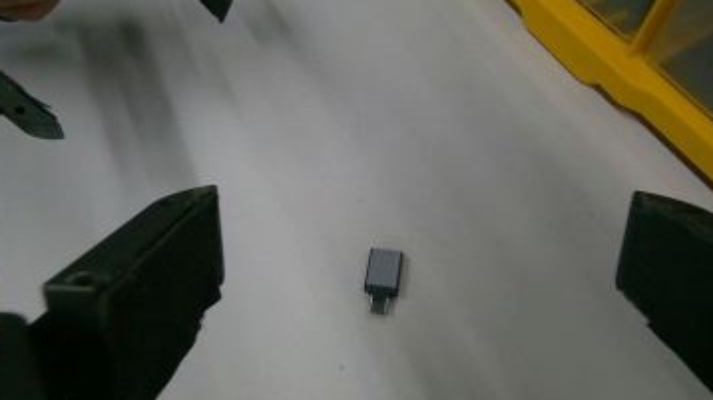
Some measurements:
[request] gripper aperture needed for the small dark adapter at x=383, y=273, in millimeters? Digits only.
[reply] 14
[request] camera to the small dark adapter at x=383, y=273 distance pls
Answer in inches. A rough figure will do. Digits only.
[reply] 7
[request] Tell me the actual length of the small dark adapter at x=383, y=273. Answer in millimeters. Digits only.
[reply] 26
